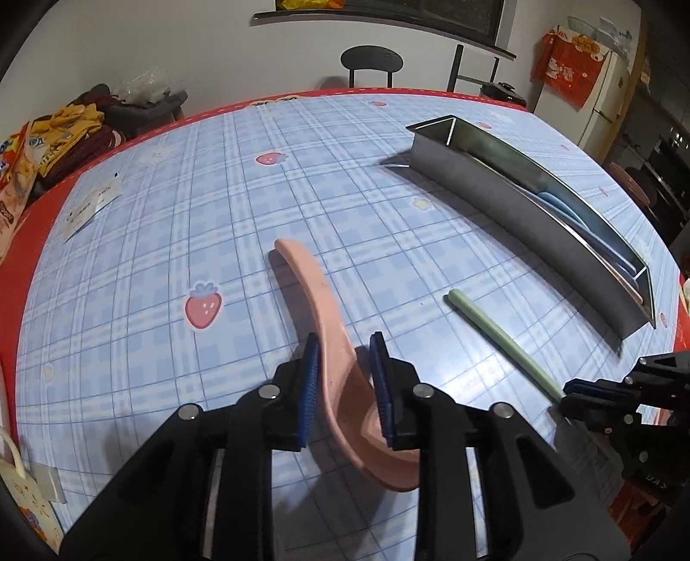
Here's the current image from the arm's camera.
> I want to know how far the surface at <531, 99> is from the camera.
Roughly 1.355 m.
> Tell me: the surface at <468, 191> or the surface at <534, 323>, which is nearer the camera?
The surface at <534, 323>.
> What's the camera depth reading for the surface at <481, 292>?
Roughly 0.157 m.
> What depth does the camera see the surface at <532, 323> at?
Roughly 0.145 m.
